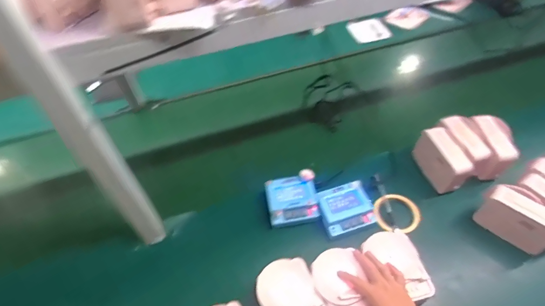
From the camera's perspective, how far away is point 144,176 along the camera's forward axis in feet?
2.906

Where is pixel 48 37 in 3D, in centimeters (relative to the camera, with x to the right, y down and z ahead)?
(-28.5, -14.7, 43.7)

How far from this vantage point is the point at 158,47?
0.461 m

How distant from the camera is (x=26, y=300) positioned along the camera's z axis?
75.1 cm

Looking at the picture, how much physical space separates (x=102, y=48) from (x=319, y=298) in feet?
1.717

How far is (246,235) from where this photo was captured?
882 mm

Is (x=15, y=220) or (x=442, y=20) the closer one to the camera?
(x=15, y=220)

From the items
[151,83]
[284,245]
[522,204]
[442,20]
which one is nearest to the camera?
[522,204]

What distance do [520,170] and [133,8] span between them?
30.50 inches

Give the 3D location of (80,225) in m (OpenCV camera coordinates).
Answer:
(-0.476, 0.181, 0.848)

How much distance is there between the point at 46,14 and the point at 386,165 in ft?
2.436

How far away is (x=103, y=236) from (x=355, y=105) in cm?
70.6

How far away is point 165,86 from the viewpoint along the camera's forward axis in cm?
100.6

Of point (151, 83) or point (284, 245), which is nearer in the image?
point (284, 245)

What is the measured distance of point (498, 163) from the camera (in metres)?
0.737

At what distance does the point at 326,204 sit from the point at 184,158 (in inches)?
15.43

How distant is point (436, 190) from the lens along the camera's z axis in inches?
31.05

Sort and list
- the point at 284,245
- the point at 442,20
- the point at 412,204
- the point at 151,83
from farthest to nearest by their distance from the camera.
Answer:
the point at 442,20 → the point at 151,83 → the point at 284,245 → the point at 412,204

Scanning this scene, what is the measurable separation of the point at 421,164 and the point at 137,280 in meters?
0.749

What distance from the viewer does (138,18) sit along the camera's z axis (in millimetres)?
423

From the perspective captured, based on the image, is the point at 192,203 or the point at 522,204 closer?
the point at 522,204

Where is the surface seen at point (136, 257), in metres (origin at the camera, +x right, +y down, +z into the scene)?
(-0.345, 0.265, 0.871)

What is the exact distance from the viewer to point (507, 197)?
2.120 ft
